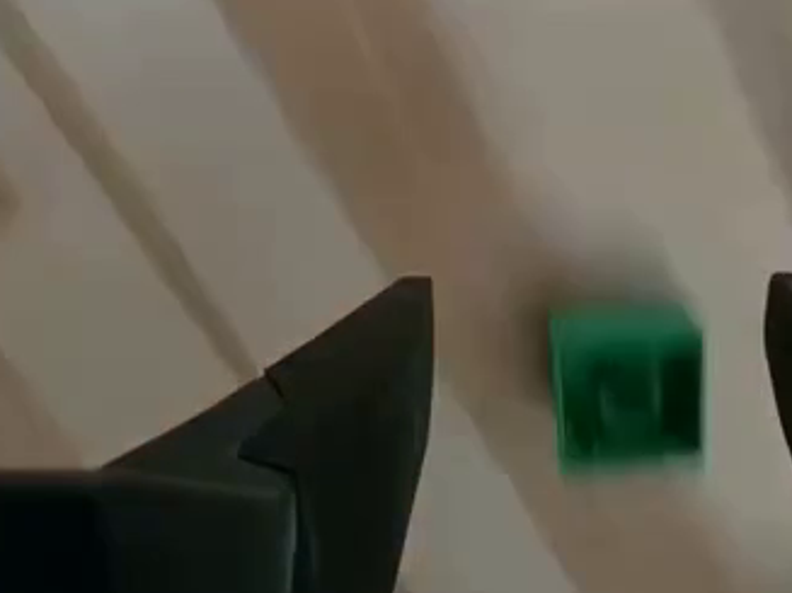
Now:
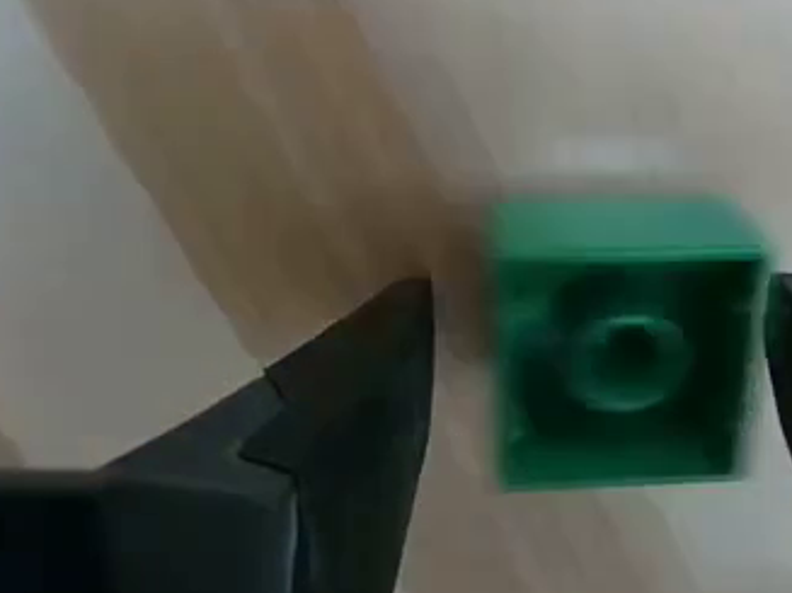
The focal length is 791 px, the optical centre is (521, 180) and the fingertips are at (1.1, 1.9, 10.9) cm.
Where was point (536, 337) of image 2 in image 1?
[581, 391]
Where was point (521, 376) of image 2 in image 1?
[568, 411]
